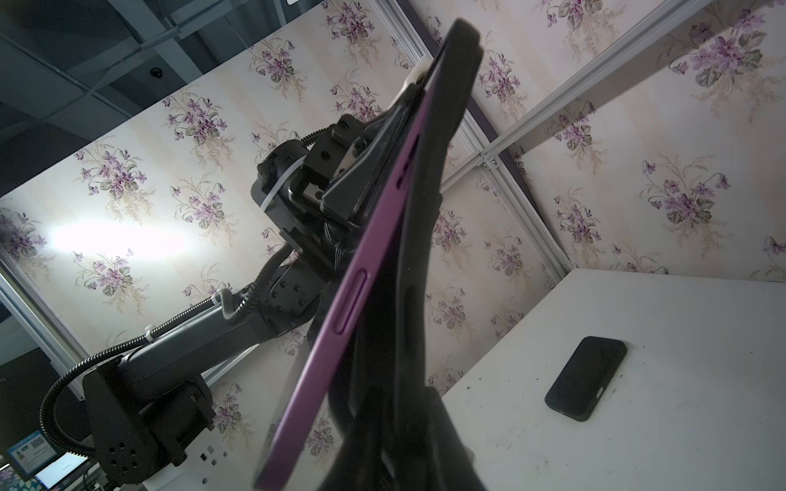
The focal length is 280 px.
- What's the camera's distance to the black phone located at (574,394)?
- 44.3 centimeters
